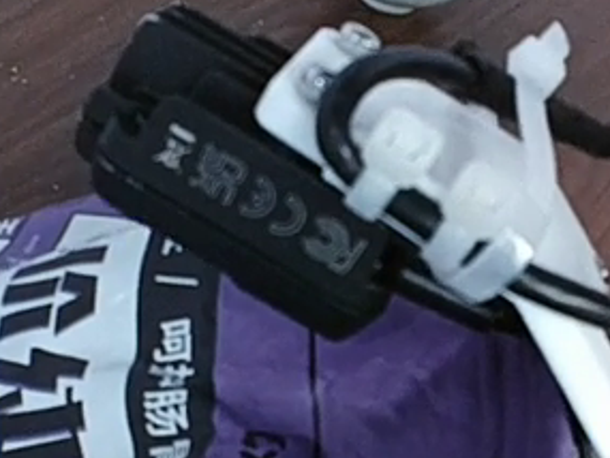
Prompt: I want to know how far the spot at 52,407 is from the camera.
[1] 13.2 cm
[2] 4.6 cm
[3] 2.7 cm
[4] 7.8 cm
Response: [1]

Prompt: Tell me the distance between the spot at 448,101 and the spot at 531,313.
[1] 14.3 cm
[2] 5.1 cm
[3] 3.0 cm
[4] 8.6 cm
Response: [3]

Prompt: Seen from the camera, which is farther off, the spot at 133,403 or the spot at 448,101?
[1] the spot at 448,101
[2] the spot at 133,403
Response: [2]

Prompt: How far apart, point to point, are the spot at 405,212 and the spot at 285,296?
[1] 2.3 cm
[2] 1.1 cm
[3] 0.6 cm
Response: [1]

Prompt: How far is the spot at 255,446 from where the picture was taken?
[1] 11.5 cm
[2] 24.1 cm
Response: [1]

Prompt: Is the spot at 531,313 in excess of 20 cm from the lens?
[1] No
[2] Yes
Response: [1]

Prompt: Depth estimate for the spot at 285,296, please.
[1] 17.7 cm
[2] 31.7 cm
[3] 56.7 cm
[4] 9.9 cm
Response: [4]

